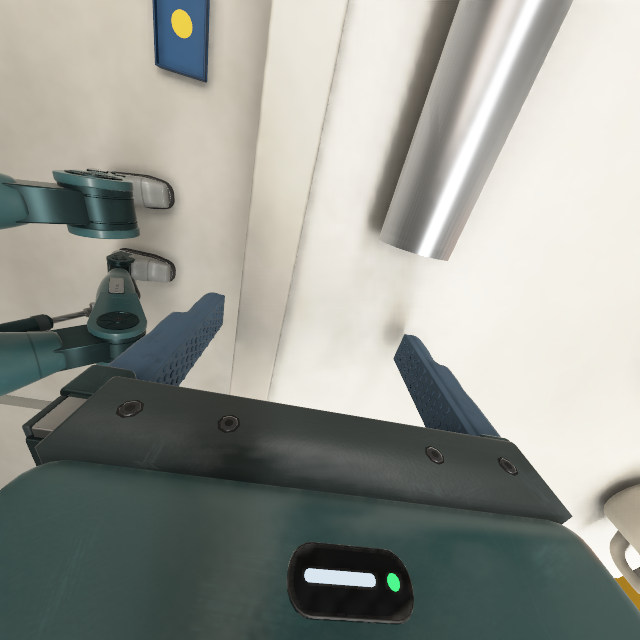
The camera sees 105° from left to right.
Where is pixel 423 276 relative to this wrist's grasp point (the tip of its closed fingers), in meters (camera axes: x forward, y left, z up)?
(0.002, -0.068, 0.033)

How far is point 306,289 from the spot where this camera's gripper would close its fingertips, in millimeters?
26

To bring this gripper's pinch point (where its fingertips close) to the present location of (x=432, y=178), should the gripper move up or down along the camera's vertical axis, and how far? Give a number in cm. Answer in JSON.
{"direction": "up", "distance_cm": 6.2}

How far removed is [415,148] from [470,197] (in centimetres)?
3.0

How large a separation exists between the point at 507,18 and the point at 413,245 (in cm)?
7.1

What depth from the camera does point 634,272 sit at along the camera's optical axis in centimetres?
15.6

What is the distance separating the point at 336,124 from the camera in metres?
0.119

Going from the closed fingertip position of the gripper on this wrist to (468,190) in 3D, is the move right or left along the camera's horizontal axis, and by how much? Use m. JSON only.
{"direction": "right", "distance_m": 0.062}

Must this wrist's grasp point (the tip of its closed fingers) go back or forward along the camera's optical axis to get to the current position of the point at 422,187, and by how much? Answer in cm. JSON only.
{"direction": "back", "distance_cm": 5.2}

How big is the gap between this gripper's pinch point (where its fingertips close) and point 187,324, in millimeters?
72

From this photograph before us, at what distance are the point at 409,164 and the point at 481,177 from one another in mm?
29

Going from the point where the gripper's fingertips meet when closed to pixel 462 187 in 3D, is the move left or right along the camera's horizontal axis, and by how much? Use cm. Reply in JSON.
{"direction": "right", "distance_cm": 5.9}

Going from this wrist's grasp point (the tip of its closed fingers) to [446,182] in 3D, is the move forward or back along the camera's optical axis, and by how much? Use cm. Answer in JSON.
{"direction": "back", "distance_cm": 5.7}

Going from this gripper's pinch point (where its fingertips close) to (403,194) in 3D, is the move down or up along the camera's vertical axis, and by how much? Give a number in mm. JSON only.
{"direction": "up", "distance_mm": 60}

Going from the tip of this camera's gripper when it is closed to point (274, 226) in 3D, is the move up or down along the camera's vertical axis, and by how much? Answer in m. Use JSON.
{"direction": "up", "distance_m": 0.057}

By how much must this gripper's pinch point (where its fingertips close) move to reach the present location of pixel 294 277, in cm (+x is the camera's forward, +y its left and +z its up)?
(0.1, 1.3, 3.2)

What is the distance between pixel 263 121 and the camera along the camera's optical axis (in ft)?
0.374

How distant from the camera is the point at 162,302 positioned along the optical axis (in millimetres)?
993

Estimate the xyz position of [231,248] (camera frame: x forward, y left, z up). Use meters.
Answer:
(0.902, 0.324, 0.262)

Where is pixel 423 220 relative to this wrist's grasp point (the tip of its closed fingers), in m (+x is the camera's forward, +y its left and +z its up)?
(-0.049, -0.046, 0.047)
